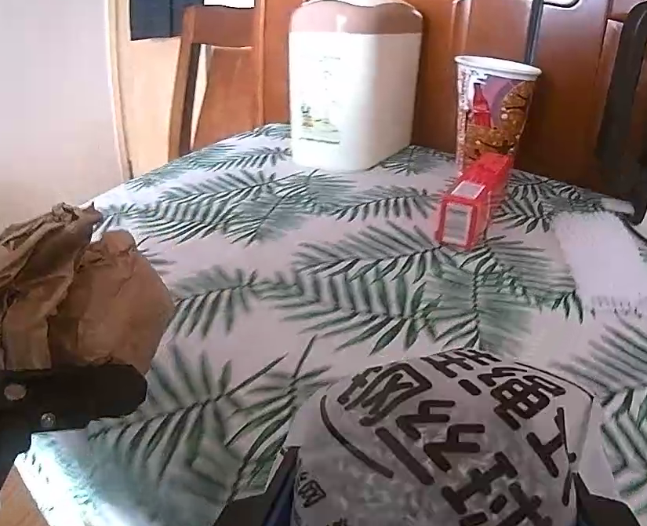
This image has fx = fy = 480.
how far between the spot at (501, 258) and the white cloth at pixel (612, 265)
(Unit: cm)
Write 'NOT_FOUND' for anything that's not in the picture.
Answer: 8.5
